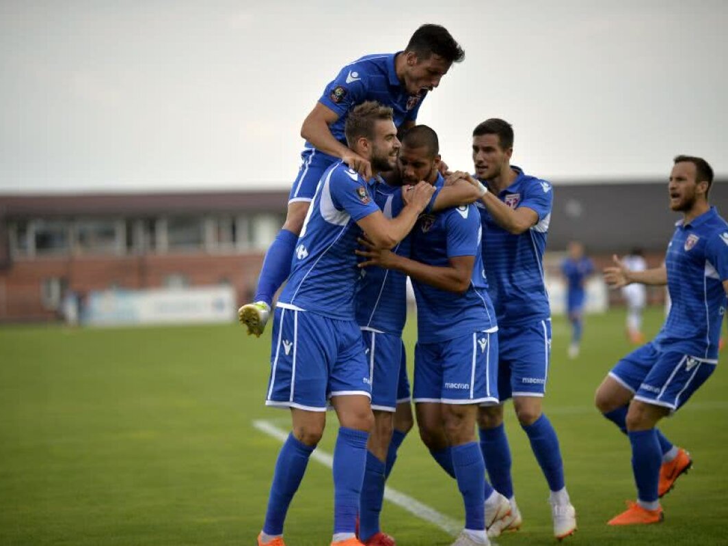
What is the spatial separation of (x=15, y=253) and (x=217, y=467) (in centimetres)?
5943

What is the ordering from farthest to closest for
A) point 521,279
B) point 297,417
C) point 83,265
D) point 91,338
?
point 83,265 → point 91,338 → point 521,279 → point 297,417

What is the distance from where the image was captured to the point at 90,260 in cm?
6638

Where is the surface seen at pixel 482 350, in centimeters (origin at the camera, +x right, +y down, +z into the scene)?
(76, 50, 708)

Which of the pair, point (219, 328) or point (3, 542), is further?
point (219, 328)

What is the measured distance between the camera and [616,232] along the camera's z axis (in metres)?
73.6

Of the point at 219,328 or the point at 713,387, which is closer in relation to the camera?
the point at 713,387

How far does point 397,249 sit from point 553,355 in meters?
18.4

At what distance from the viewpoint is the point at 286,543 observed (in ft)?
24.7

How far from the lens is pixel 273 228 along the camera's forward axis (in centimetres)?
7036

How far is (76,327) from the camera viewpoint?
157 ft

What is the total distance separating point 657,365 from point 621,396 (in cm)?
44

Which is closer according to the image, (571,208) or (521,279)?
(521,279)

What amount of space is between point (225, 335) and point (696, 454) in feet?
88.3

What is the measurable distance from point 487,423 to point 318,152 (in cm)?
235

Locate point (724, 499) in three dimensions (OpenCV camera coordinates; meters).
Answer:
(2.84, 1.79, 8.69)

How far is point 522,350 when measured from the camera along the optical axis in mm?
7800

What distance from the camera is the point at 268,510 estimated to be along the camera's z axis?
6759 millimetres

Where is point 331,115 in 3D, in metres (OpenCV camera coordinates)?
(-0.21, -1.05, 7.36)

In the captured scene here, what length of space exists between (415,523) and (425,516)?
23 cm

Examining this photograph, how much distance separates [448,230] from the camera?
23.0ft

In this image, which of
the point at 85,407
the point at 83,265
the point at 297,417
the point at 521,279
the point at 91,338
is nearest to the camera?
the point at 297,417

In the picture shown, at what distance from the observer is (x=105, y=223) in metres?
67.9
